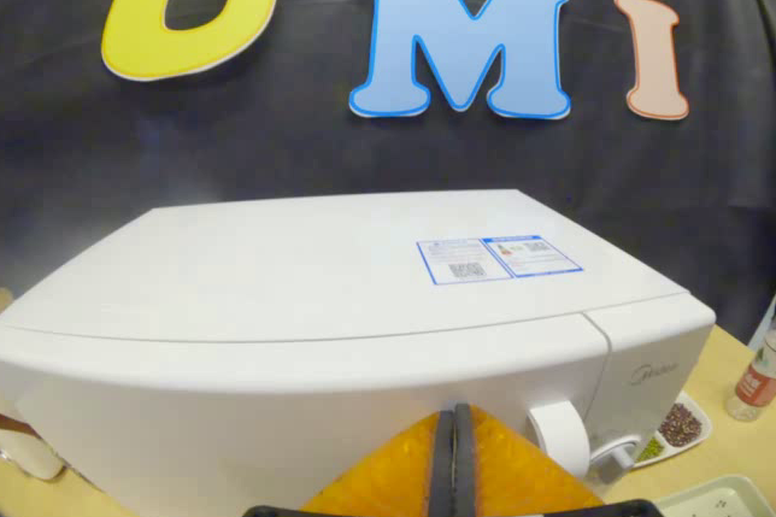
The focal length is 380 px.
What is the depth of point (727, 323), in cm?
81.0
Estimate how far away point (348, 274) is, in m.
0.206
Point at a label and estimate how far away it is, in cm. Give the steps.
Pixel: (493, 258)
Endpoints: (424, 263), (564, 255)
Size in pixels = sqrt((564 - 424)**2 + (263 - 255)**2) = 140 px
Physical size ~ 8.9 cm
Depth = focal length * physical size / size in pixels = 380 * 8.9 / 140 = 24.2 cm
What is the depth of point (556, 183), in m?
0.610
